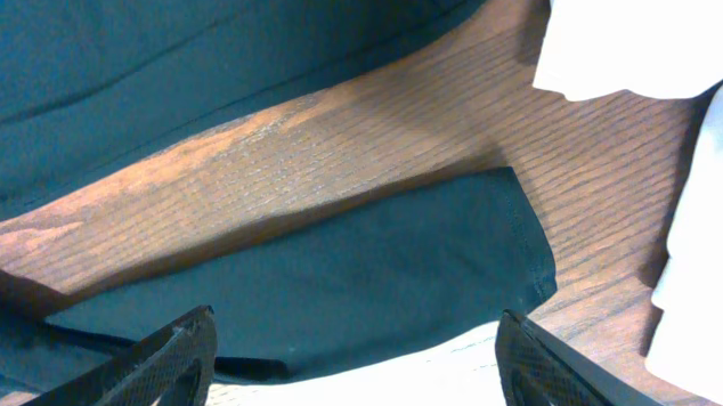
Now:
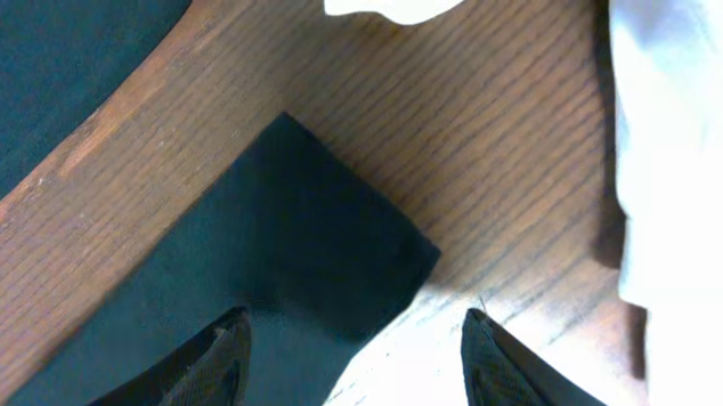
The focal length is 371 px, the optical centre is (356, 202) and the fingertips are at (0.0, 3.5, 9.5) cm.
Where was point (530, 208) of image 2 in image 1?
[608, 236]
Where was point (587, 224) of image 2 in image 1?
[641, 255]
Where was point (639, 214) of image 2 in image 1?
[678, 257]
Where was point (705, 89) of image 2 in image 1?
out of view
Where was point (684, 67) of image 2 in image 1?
out of view
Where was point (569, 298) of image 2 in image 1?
[615, 298]
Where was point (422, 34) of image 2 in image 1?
[573, 107]
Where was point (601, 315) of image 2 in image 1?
[630, 313]
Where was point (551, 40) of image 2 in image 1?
[655, 135]
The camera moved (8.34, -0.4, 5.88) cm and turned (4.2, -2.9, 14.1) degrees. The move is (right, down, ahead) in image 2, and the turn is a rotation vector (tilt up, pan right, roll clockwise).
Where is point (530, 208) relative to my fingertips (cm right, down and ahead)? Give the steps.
In image 1: (608, 236)
Lens distortion: small
Corrected for the turn = (608, 236) rotated by (-4.2, 2.9, -14.1) degrees = (641, 198)
Disparity in x = 641 - 530 = 111 px
Pixels from centre = 641 - 356 = 285 px
Depth = (focal length × move right - pixels from centre × move ahead) / disparity = (371 × 8.34 - 285 × 5.88) / 111 = (3094.14 - 1675.8) / 111 = 1418.34 / 111 = 12.8 cm
Right of the camera = (x - centre x) × depth / focal length = (530 - 356) × 12.8 / 371 = 6.0 cm
Down from the camera = (y - centre y) × depth / focal length = (208 - 202) × 12.8 / 371 = 0.2 cm
Offset = (right, down, depth) - fingertips = (6.0, 0.2, 12.8) - (0.0, 3.5, 9.5) = (6.0, -3.3, 3.3) cm
Between the fingers? no
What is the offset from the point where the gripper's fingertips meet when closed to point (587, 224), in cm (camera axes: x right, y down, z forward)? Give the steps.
In image 1: (641, 255)
Lens distortion: small
Corrected for the turn = (641, 255) rotated by (-4.2, 2.9, -14.1) degrees = (682, 208)
Disparity in x = 682 - 587 = 95 px
Pixels from centre = 682 - 356 = 326 px
Depth = (focal length × move right - pixels from centre × move ahead) / disparity = (371 × 8.34 - 326 × 5.88) / 95 = (3094.14 - 1916.88) / 95 = 1177.26 / 95 = 12.4 cm
Right of the camera = (x - centre x) × depth / focal length = (587 - 356) × 12.4 / 371 = 7.7 cm
Down from the camera = (y - centre y) × depth / focal length = (224 - 202) × 12.4 / 371 = 0.7 cm
Offset = (right, down, depth) - fingertips = (7.7, 0.7, 12.4) - (0.0, 3.5, 9.5) = (7.7, -2.8, 2.9) cm
Between the fingers? no
